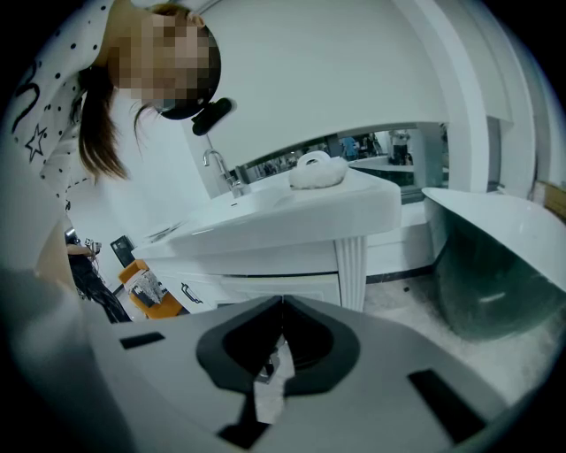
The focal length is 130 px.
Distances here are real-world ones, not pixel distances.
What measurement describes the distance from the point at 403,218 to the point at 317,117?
72.7cm

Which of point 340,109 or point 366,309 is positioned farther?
point 366,309

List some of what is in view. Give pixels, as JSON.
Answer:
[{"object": "white cabinet", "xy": [264, 286]}]

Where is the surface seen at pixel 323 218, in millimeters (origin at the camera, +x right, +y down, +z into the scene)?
(41, -9, 136)

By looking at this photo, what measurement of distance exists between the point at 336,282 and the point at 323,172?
23.8 centimetres

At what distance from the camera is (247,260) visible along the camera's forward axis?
254 mm

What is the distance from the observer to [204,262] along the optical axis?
0.301 m

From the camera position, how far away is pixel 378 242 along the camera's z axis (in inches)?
25.41

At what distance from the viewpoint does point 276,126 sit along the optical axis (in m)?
0.644

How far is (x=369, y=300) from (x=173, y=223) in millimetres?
1275

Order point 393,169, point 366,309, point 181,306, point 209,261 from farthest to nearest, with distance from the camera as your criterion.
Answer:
point 393,169, point 181,306, point 366,309, point 209,261

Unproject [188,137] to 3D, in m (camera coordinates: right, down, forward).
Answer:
(-0.595, -0.562, 0.633)

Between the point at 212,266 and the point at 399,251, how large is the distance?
0.914 meters

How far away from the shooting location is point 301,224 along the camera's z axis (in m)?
0.145

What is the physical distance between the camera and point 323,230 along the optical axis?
14.2 centimetres

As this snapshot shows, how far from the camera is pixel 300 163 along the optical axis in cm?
36.5

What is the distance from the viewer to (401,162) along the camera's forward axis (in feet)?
3.052
